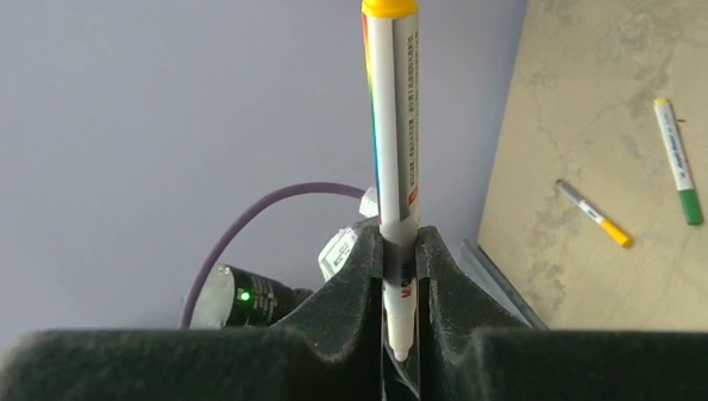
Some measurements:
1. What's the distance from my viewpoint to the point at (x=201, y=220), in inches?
31.3 in
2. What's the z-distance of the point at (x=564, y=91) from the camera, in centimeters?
61.8 cm
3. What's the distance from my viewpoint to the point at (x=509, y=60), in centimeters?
76.2 cm
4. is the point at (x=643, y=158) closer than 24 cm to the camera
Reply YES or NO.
NO
